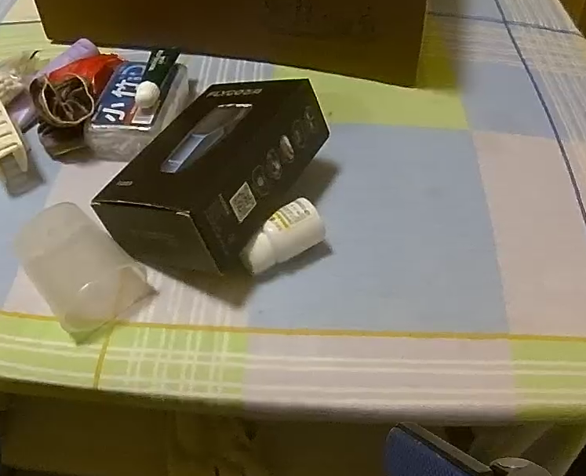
the depth at point (457,190) (centimeters)? Return JSON.
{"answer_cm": 38.0}

depth check: point (430,303) vs point (528,67), which is farther
Return JSON.
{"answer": "point (528,67)"}

Estimate the camera's range to point (489,32). (Unit: centimeters) Return JSON.
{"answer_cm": 51.1}

What distance is there between point (430,303) and point (361,292) (centimeters)? Return JSON.
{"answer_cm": 4.0}

How distant is point (528,67) from point (489,32) (centimeters)? Return JSON.
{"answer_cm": 5.8}

How far does the camera sit from point (361,292) (centimeters)? Return JSON.
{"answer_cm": 32.7}

